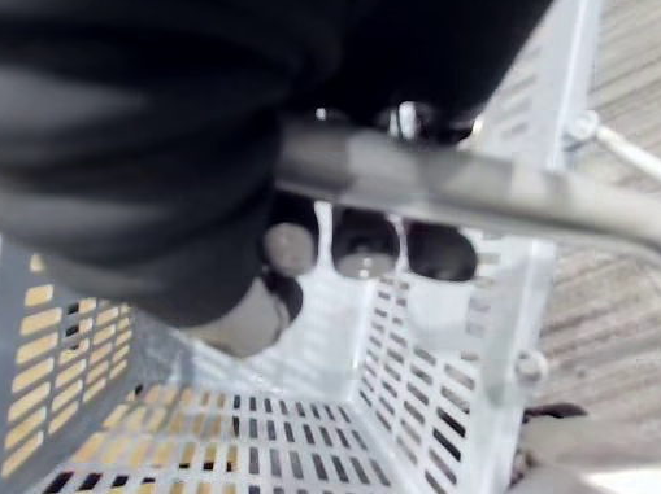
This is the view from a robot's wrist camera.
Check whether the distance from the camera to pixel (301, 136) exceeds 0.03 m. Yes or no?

Yes

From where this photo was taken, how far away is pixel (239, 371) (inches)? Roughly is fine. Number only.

14

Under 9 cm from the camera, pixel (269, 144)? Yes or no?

Yes

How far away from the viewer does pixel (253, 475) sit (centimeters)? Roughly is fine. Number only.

24

